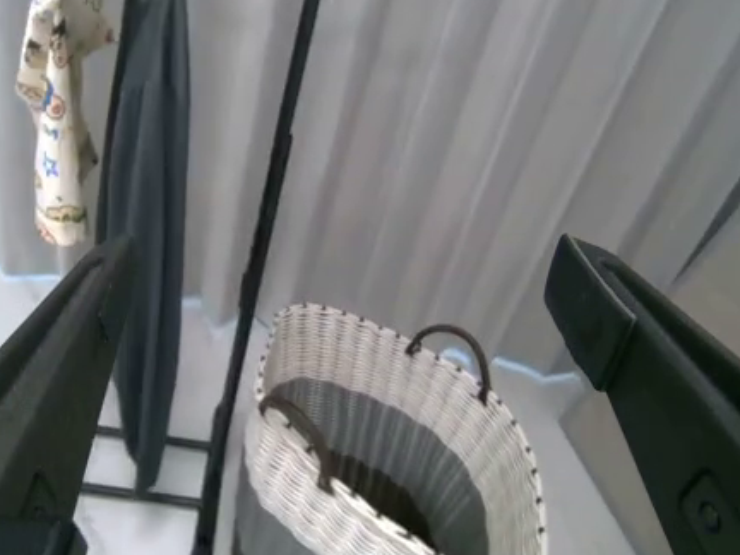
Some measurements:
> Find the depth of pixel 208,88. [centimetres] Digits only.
125.2
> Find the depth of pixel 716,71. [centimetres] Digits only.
138.1
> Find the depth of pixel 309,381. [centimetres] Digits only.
101.1
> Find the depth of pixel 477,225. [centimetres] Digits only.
148.2
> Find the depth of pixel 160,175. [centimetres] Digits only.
56.1
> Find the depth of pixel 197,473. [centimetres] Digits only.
111.2
